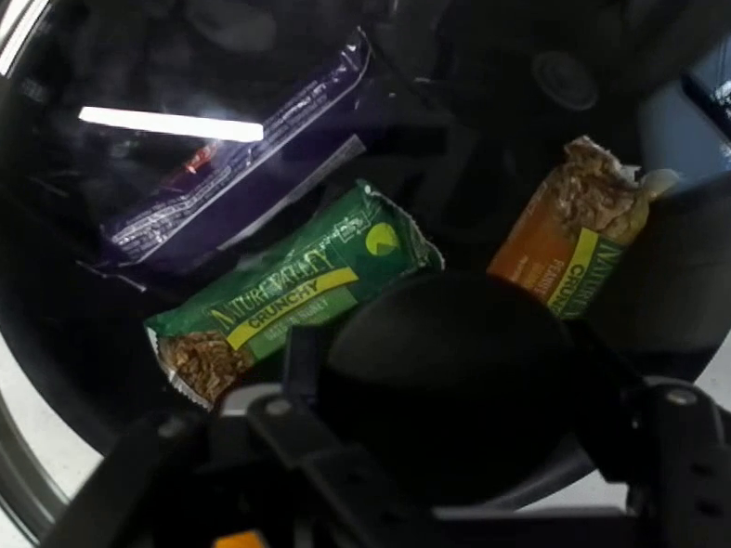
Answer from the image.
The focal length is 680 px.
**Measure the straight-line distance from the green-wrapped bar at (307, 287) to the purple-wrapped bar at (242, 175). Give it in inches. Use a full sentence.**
The green-wrapped bar at (307, 287) and the purple-wrapped bar at (242, 175) are 2 in apart.

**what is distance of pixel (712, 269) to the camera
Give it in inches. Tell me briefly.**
Pixel (712, 269) is at a depth of 11 in.

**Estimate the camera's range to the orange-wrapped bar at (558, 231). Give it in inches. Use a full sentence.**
The orange-wrapped bar at (558, 231) lies at roughly 11 in from the camera.

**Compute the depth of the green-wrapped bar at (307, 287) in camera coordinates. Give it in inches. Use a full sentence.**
The camera depth at the green-wrapped bar at (307, 287) is 11 in.

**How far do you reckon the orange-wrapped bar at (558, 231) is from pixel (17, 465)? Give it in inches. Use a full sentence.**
From the orange-wrapped bar at (558, 231) to pixel (17, 465) it is 9 in.

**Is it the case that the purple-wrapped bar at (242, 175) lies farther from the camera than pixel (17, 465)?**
Yep.

